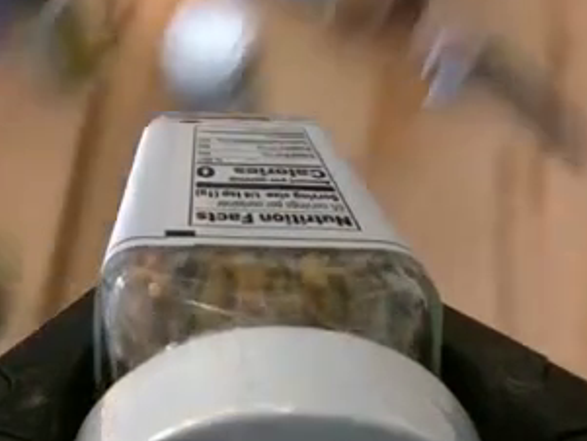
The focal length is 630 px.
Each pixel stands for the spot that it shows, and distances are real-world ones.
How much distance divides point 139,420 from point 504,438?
38 mm

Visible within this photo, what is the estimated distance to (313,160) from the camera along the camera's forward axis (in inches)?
4.26

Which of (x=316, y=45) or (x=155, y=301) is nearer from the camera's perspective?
(x=155, y=301)

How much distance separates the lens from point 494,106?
0.424 meters

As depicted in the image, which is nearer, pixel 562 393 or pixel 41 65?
pixel 562 393

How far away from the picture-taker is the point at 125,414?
61 millimetres

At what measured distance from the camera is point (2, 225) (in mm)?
328

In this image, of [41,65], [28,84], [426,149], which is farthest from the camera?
[426,149]

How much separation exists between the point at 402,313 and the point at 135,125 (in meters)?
0.355

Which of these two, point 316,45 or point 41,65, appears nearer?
point 41,65

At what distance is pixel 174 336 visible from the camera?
0.072 meters

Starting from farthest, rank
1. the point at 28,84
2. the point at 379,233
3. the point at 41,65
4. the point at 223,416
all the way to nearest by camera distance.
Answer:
1. the point at 28,84
2. the point at 41,65
3. the point at 379,233
4. the point at 223,416

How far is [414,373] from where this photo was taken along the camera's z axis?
2.69 inches

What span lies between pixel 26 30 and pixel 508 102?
29.6 cm

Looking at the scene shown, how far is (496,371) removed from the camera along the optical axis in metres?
0.076

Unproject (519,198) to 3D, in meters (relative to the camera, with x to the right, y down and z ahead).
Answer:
(0.131, -0.014, 0.402)

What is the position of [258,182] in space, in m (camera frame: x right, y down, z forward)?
(-0.006, -0.006, 0.096)

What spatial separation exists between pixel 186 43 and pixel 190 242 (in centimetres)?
24.5

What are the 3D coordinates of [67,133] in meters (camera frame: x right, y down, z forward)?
(-0.132, -0.050, 0.351)

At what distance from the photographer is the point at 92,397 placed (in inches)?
2.88

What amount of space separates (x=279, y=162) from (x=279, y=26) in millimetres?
354

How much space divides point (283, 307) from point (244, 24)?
10.08 inches

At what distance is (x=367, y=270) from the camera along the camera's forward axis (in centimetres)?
7.8
